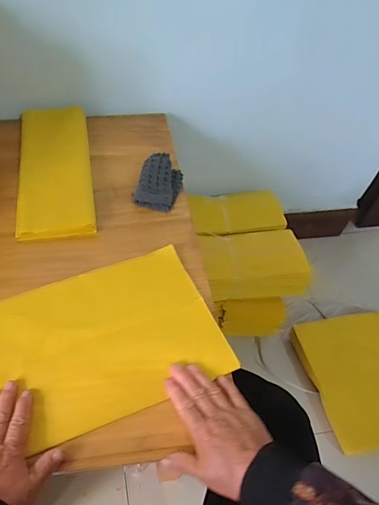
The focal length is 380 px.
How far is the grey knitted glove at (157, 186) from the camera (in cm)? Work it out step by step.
Edge pixels: (168, 154), (150, 209)
Physical size: about 10.0 cm
Apparent size = sqrt((168 - 150)^2 + (209 - 154)^2) = 58 px
Depth = focal length * physical size / apparent size = 380 * 10.0 / 58 = 65.5 cm
